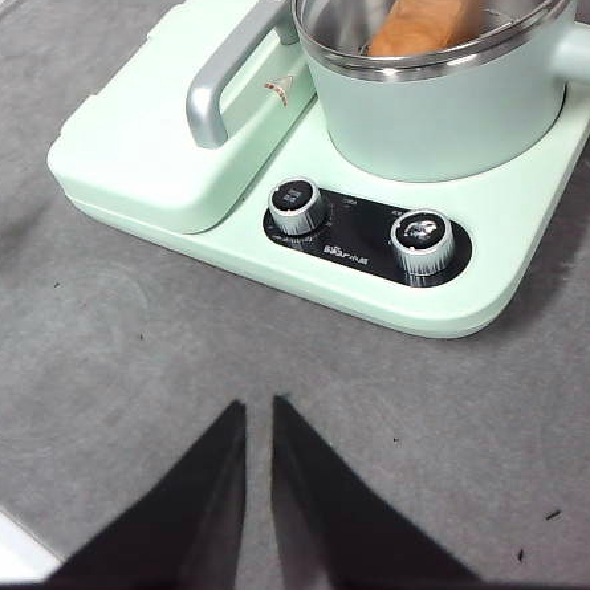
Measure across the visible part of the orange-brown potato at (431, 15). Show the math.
Actual span ≈ 6.5 cm
Endpoints: (378, 29), (482, 3)
Span in the image = √((482 − 378)² + (29 − 3)²) = 107 px
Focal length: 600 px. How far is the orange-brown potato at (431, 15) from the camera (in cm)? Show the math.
Distance = focal length × actual span / span in the image = 600 × 6.5 / 107 = 36.4 cm
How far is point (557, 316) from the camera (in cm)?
35.8
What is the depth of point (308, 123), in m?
0.439
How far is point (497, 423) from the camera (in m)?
0.334
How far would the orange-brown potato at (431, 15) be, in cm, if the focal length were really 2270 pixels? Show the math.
Distance = focal length × actual span / span in the image = 2270 × 6.5 / 107 = 137.9 cm
